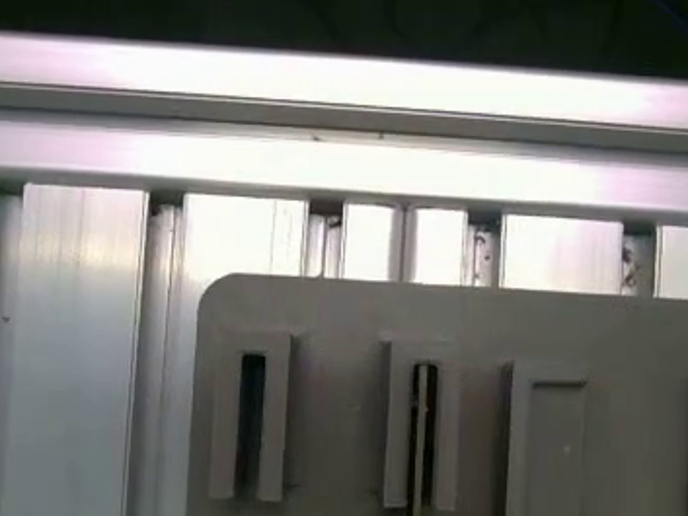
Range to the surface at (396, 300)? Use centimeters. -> Roughly 18.5cm from the viewpoint.
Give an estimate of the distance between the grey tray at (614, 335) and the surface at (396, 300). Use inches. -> About 2.1in apart.
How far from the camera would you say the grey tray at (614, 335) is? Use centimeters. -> The grey tray at (614, 335) sits about 18.4cm away.
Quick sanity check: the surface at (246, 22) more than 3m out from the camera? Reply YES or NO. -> NO
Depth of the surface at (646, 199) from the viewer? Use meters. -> That's 0.197m.
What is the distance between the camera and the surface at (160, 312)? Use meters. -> Roughly 0.193m from the viewpoint.
